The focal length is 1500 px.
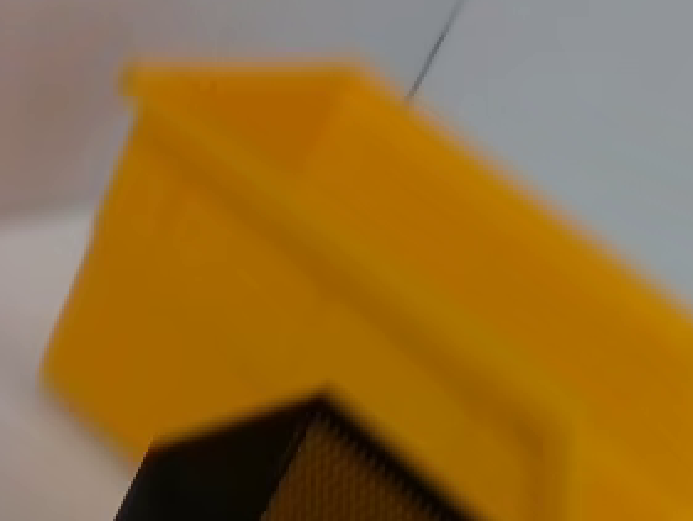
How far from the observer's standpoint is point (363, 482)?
0.380 metres

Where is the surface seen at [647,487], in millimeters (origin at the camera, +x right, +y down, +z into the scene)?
(109, 82, 536)

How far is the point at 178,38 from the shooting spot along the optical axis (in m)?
0.640

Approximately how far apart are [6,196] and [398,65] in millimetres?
296

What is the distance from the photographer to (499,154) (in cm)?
86.7

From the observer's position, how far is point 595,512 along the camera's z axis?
53.8cm

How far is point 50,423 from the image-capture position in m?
0.512

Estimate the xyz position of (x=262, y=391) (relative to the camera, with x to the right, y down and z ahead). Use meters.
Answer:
(-0.026, 0.041, 0.471)

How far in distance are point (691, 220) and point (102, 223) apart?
42.8 centimetres

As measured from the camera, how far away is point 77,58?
1.941 ft

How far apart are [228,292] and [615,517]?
0.555 feet

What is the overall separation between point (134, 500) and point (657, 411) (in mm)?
258

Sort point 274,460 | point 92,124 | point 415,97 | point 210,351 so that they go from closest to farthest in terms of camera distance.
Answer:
point 274,460, point 210,351, point 92,124, point 415,97

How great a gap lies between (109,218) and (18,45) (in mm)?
102

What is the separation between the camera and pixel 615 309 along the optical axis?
0.533 meters

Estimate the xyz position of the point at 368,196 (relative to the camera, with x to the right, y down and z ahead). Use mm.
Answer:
(9, -24, 577)

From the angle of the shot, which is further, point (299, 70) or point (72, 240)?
point (72, 240)

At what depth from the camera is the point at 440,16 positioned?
0.848 meters

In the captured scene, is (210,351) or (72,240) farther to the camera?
(72,240)

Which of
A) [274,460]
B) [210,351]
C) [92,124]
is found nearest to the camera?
[274,460]

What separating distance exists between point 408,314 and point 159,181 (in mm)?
95

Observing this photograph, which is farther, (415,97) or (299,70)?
(415,97)

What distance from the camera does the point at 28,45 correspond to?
1.849 ft
